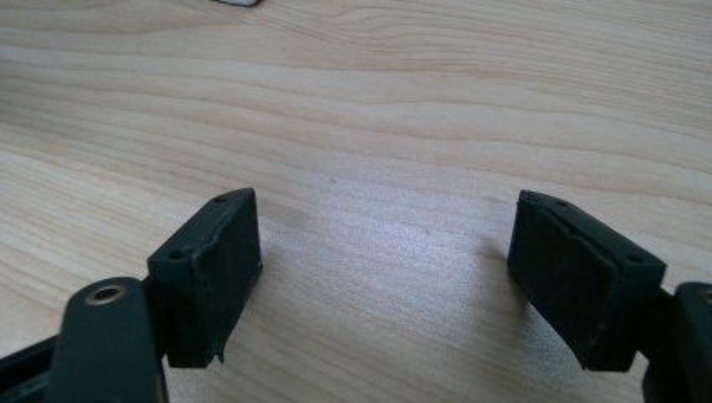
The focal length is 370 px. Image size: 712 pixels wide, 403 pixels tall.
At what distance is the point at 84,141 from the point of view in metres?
0.124

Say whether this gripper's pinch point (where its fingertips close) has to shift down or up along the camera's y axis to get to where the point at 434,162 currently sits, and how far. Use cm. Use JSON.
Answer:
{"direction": "up", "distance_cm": 2.0}

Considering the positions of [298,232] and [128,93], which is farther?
[128,93]

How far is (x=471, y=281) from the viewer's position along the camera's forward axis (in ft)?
0.335

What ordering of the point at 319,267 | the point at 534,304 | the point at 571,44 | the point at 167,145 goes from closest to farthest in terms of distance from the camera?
the point at 534,304 → the point at 319,267 → the point at 167,145 → the point at 571,44

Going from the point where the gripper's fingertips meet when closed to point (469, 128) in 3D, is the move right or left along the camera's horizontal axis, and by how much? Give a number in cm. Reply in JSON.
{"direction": "right", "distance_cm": 3.1}

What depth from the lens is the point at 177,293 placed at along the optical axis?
0.062 metres

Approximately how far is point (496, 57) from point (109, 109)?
0.484 ft

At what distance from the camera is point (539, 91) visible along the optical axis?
137 mm

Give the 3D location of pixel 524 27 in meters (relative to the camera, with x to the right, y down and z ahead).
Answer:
(0.072, -0.074, 0.154)

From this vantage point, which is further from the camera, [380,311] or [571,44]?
[571,44]

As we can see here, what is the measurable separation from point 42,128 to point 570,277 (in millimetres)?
166

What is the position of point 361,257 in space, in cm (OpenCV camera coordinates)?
(0.2, 1.6, 10.5)

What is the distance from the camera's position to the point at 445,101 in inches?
5.27

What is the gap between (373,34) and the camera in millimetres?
151

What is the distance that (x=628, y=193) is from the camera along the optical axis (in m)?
0.116

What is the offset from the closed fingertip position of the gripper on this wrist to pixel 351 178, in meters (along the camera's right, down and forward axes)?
(-0.010, -0.014, 0.005)

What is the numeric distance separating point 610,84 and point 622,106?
0.011m

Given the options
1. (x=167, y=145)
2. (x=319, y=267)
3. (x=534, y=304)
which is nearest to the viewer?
(x=534, y=304)

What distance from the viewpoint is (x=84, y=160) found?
12.0cm

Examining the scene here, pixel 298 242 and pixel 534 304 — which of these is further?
pixel 298 242

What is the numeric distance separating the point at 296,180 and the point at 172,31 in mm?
93

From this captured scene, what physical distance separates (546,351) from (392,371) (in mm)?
40

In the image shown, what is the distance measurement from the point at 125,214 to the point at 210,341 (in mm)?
67

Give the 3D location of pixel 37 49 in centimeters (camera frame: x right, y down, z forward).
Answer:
(-12.7, -6.1, 14.5)

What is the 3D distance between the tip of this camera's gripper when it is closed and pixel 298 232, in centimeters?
2.6

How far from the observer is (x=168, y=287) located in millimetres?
62
